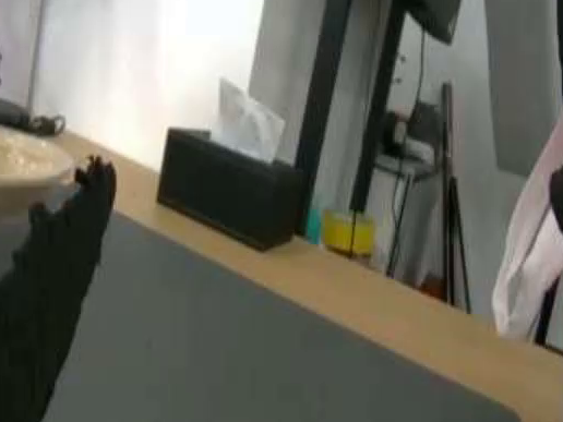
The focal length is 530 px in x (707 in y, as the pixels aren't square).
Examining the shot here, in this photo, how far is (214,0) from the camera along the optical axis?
0.997m

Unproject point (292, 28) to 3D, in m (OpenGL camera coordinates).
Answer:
(0.025, 0.280, -1.069)

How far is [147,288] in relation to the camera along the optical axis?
1.842 ft

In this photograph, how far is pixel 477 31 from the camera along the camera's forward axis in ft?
9.454

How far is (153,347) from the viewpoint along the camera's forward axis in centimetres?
46.8

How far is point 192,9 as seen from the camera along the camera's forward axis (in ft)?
3.338

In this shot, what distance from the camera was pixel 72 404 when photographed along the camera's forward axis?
381 mm

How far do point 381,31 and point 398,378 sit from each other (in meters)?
1.139

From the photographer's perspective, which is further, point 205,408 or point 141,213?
point 141,213

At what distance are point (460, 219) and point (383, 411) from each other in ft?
8.677

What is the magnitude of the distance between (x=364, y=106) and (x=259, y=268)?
37.17 inches

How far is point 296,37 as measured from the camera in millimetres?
1090

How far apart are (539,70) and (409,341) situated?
1363 mm

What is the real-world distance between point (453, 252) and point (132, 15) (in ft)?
7.498

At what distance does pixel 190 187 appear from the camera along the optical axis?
84.5 centimetres

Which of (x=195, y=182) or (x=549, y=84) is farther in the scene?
(x=549, y=84)

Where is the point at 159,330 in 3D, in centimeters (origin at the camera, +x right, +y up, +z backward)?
(-11.2, -8.3, -49.5)

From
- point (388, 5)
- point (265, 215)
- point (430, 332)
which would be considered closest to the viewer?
point (430, 332)

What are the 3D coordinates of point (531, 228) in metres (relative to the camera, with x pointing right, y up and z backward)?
(0.143, -0.007, -0.297)

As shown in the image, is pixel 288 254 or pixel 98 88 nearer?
pixel 288 254

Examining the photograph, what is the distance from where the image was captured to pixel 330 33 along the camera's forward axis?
104.9 cm

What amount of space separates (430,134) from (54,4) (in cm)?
207.5

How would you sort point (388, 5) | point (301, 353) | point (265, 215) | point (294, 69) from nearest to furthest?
point (301, 353), point (265, 215), point (294, 69), point (388, 5)
